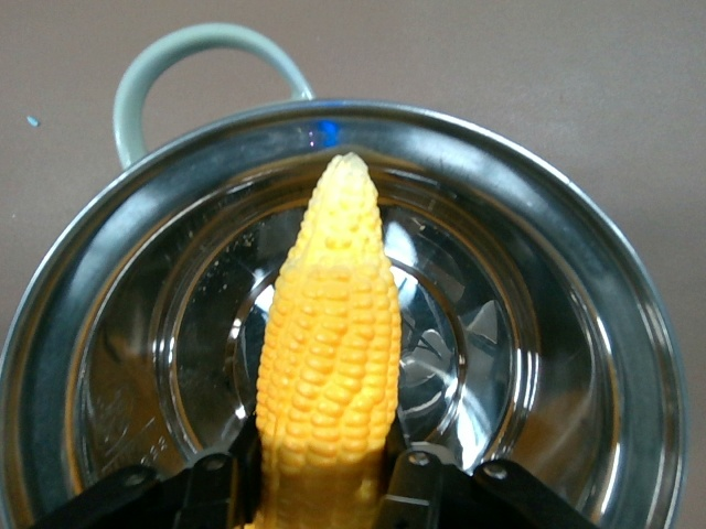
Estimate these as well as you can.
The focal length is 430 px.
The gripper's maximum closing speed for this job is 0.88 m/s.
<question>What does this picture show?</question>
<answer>It shows a robot gripper holding a yellow corn cob over a shiny metal pot or bowl.</answer>
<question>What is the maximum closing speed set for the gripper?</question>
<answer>The maximum closing speed is 0.88 m/s.</answer>
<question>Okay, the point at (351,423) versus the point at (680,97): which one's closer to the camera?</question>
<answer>the point at (351,423)</answer>
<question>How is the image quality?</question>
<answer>Slightly soft and grainy, with bright reflections on the metal.</answer>
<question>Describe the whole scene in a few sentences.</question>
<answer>A yellow ear of corn is held between black gripper jaws at the bottom of the view. Behind it is a shiny round metal pot or bowl with a pale green handle at the upper left. It rests on a plain brownish-grey surface, with a tiny blue speck off to the left.</answer>
